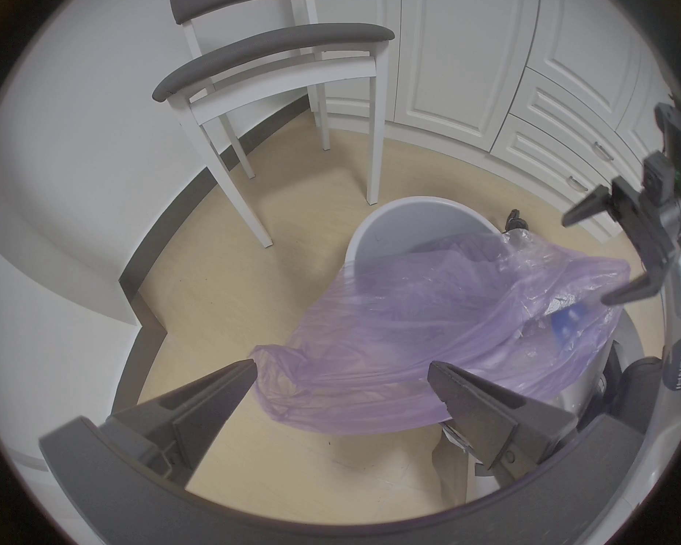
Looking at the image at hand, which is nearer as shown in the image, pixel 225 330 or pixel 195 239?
pixel 225 330

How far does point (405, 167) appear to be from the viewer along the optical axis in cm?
61.2

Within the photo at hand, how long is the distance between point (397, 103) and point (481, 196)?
46.6cm

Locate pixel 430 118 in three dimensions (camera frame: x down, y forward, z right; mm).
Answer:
(-579, 546, 336)

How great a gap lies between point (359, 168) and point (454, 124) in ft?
1.337

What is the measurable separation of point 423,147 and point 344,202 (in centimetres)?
47.8

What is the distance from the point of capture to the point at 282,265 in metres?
0.489

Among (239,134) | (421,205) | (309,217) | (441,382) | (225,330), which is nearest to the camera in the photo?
(441,382)

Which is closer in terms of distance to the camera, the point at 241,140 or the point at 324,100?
the point at 324,100

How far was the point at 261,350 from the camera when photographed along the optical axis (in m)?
0.394

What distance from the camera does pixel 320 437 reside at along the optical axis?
316mm

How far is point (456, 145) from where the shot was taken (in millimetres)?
587

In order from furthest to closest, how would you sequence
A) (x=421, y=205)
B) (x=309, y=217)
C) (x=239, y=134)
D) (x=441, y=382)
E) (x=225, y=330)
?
(x=239, y=134) > (x=309, y=217) > (x=225, y=330) > (x=421, y=205) > (x=441, y=382)

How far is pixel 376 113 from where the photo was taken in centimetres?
30.3

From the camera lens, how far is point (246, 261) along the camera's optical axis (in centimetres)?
50.5

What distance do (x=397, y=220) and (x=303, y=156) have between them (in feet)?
1.968

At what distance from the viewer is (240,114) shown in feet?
2.025

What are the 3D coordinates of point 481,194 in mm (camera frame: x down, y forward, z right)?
(-278, 547, 501)

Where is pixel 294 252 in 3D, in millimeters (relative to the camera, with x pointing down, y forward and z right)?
(-55, 501, -125)

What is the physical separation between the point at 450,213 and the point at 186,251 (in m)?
0.754

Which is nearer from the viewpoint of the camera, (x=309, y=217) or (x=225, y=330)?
(x=225, y=330)

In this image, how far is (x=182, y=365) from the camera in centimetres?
39.0

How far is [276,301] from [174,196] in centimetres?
59.6
